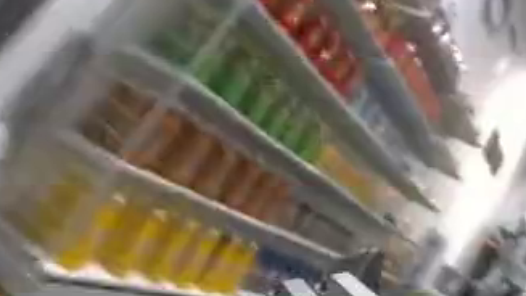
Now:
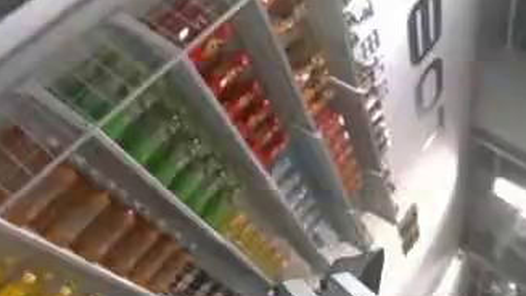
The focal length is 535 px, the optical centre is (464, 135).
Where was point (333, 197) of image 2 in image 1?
[414, 124]
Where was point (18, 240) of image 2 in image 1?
[145, 182]
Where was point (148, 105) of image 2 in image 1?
[229, 50]
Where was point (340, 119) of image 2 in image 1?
[409, 46]
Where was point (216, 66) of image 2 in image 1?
[283, 5]
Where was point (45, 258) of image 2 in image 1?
[170, 197]
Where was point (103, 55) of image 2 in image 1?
[182, 8]
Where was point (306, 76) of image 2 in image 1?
[370, 5]
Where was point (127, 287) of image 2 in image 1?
[242, 219]
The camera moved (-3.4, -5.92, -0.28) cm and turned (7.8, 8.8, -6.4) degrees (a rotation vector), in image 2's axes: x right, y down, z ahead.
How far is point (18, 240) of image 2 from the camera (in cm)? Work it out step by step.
In image 1: (145, 182)
Lens distortion: too large to triangulate
Depth ≈ 147.2 cm
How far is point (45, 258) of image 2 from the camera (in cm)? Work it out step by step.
In image 1: (170, 197)
Lens distortion: too large to triangulate
Depth ≈ 159.4 cm
